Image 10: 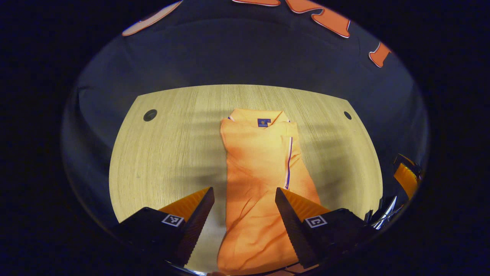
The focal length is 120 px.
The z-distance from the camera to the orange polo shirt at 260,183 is 27 centimetres.
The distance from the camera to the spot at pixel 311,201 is 10 centimetres.
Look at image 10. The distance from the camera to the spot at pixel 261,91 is 44 centimetres.
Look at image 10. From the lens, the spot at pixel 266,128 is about 34 centimetres away.
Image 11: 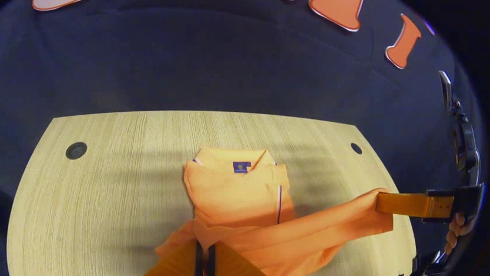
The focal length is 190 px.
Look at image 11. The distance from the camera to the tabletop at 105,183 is 28 centimetres.
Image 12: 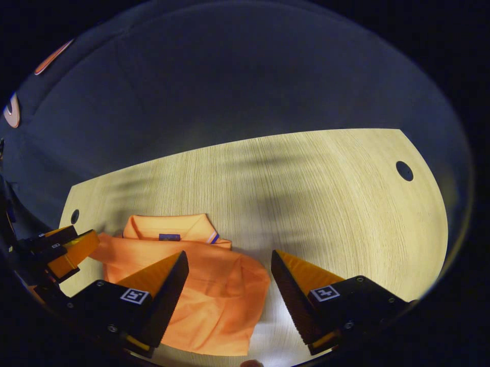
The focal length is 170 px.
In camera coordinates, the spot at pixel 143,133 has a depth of 25 centimetres.
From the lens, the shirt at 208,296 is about 16 centimetres away.
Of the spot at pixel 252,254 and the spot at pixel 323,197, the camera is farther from the spot at pixel 323,197.
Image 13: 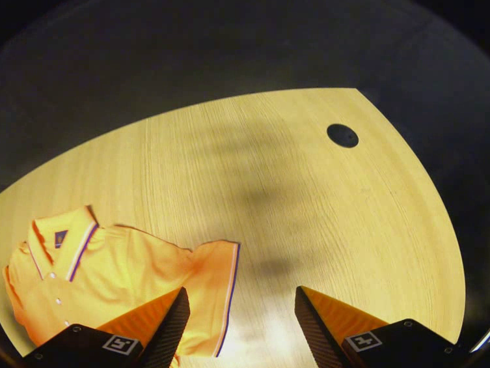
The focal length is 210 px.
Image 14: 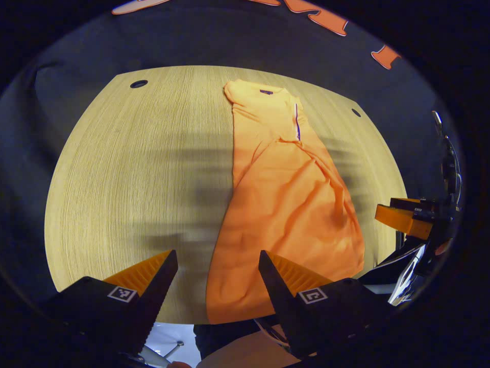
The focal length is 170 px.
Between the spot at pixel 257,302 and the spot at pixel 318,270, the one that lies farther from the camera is the spot at pixel 318,270.
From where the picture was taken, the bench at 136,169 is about 24 centimetres away.
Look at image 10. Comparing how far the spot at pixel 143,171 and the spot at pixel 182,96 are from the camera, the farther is the spot at pixel 182,96.
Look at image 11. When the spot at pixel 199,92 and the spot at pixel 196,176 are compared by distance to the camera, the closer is the spot at pixel 196,176.
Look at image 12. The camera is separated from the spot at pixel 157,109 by 21 centimetres.
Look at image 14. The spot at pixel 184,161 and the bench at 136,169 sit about 9 centimetres from each other.
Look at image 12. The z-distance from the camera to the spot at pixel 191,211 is 25 centimetres.
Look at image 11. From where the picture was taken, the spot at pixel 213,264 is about 9 centimetres away.
